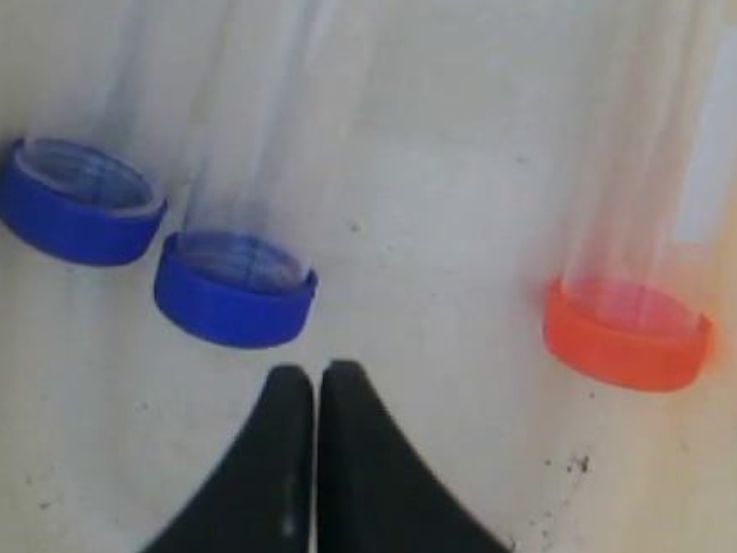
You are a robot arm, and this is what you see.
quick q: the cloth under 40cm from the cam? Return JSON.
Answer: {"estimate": null}
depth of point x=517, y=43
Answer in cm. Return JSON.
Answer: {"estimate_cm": 18.0}
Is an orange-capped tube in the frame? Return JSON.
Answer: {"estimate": true}
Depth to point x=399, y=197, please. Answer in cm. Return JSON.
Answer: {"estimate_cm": 19.3}
